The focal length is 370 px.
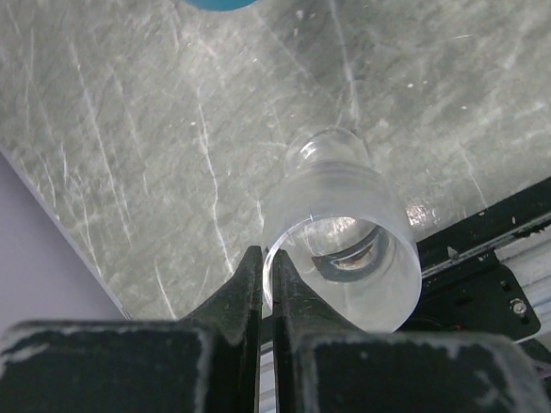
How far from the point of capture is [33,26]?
1.077 ft

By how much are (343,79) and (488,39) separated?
107 millimetres

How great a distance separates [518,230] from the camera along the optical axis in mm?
306

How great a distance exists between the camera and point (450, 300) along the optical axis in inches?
12.56

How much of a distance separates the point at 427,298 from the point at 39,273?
14.96 inches

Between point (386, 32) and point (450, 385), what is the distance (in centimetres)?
29.7

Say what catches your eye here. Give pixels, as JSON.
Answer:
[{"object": "clear wine glass", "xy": [345, 236]}]

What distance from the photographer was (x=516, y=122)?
27.9cm

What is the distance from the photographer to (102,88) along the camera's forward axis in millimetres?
332

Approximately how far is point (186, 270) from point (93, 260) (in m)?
0.104

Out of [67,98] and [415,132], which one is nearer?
[415,132]

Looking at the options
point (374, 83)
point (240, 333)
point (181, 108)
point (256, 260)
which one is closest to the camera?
point (240, 333)

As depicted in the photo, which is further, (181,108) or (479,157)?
(181,108)

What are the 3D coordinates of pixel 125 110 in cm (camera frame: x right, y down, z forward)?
(-13.6, -8.7, 33.4)

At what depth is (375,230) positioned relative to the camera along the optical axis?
0.186m

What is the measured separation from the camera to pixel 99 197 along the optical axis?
1.190 ft

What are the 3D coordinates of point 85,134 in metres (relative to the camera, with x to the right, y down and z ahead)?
(-0.181, -0.069, 0.347)

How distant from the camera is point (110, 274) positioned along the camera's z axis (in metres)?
0.386
